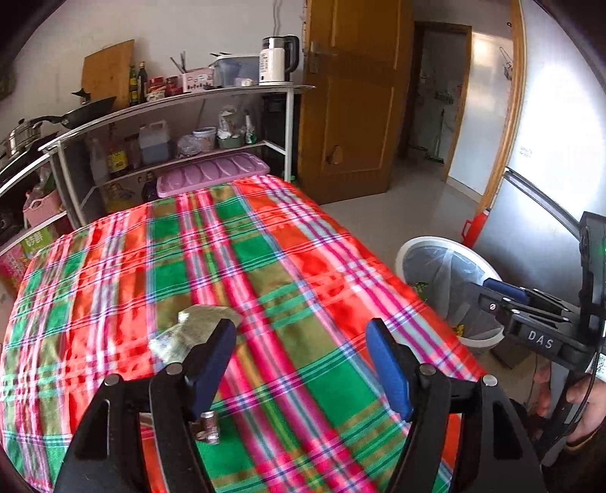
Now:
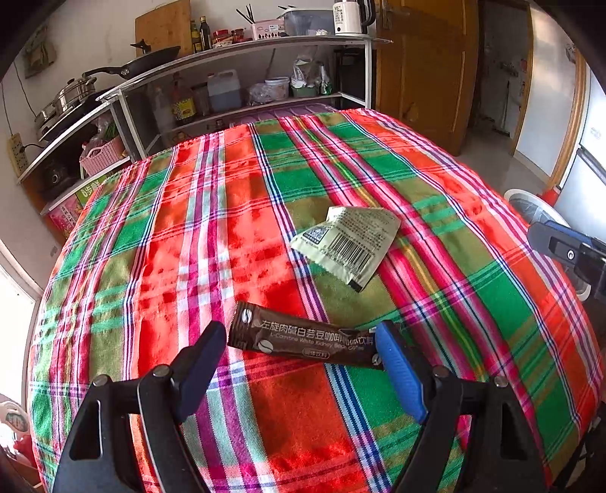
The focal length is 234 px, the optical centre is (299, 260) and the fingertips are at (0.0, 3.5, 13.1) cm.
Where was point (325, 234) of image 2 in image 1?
[170, 340]
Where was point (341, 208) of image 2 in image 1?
[189, 312]
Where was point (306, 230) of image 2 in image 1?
[160, 334]
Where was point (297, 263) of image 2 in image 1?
[156, 360]
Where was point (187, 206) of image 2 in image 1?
[92, 299]
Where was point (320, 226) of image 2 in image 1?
[169, 331]
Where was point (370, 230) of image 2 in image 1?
[204, 335]
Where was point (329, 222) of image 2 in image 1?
[176, 327]
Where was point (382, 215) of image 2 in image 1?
[220, 317]
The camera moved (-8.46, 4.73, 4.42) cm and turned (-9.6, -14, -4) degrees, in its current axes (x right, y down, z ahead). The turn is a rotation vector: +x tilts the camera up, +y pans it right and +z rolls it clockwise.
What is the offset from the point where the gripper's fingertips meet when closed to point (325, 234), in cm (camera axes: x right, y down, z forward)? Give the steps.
Same point in image 1: (170, 340)
Lens distortion: too large to triangulate
Depth by eye ≈ 15.2 cm
Right of the camera = (x - centre x) · depth / focal length = (325 - 299) · 15.2 / 234 = 1.7 cm
Down from the camera = (y - centre y) · depth / focal length = (234 - 260) · 15.2 / 234 = -1.7 cm
Offset = (right, down, depth) - fingertips = (1.7, -1.7, 15.2) - (0.0, 3.5, 13.1) = (1.7, -5.2, 2.1) cm
Between the fingers? no
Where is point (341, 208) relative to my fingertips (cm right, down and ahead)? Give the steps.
Same point in image 1: (189, 312)
Lens distortion: too large to triangulate
Depth by eye ≈ 16.6 cm
Right of the camera ≈ 3.1 cm
Down from the camera ≈ -3.9 cm
Offset = (right, down, depth) - fingertips = (3.1, -3.9, 16.6) - (0.0, 3.5, 13.1) = (3.1, -7.4, 3.5) cm
Between the fingers? no
